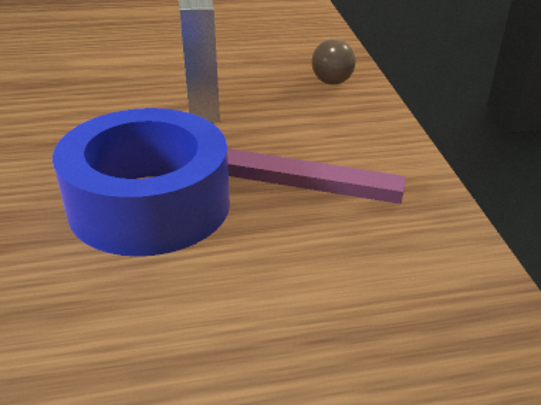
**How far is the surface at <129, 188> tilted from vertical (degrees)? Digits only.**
90

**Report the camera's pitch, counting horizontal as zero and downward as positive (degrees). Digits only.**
36

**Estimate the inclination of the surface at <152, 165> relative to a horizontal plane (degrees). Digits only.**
90

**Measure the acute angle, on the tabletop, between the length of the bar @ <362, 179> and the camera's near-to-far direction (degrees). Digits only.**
75

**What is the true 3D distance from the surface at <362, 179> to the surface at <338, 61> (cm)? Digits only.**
17.2

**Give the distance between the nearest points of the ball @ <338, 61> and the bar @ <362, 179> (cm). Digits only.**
14.6

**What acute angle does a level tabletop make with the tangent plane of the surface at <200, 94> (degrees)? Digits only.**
90

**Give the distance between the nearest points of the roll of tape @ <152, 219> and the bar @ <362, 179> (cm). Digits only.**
0.5

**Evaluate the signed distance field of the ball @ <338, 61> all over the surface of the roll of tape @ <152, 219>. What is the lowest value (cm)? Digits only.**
17.8

